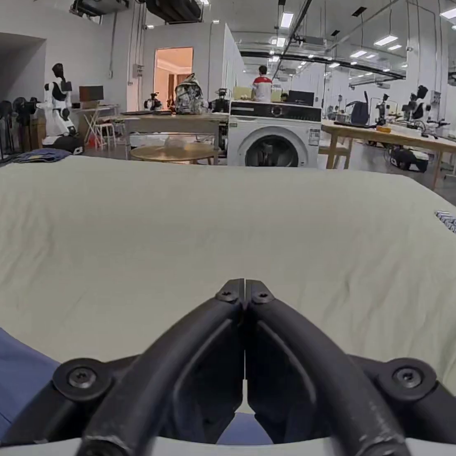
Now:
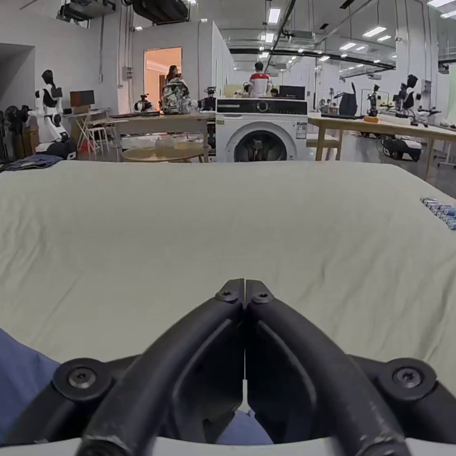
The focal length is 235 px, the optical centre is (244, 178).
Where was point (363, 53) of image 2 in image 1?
[373, 61]
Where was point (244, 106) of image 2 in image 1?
[258, 110]
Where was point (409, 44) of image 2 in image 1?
[419, 54]
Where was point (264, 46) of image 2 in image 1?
[275, 50]
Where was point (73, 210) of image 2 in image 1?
[82, 208]
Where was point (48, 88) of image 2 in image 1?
[58, 81]
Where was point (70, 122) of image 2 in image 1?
[78, 116]
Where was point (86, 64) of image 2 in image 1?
[96, 59]
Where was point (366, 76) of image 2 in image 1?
[375, 85]
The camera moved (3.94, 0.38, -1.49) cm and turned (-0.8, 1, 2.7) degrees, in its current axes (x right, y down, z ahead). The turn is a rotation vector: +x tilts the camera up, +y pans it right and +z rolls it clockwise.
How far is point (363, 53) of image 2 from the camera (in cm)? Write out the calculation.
In image 1: (373, 61)
Lens distortion: too large to triangulate
Estimated depth: about 721.8 cm
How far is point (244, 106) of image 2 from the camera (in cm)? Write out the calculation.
In image 1: (258, 110)
Lens distortion: small
With the camera's turn undone = (258, 110) rotated by (0.8, -1, -2.7) degrees = (251, 106)
Disparity in x = 251 - 244 = 7 px, too small to triangulate
Estimated depth: about 142.7 cm
